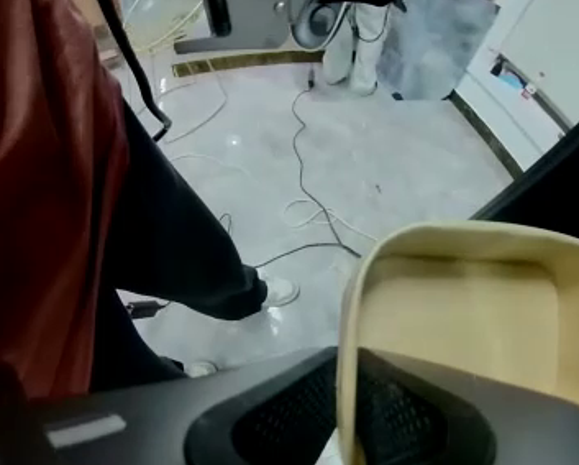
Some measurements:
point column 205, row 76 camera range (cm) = 144.6
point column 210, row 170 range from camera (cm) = 111.9
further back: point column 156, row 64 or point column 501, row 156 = point column 156, row 64
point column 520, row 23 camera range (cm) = 83.8
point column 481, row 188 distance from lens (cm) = 111.1
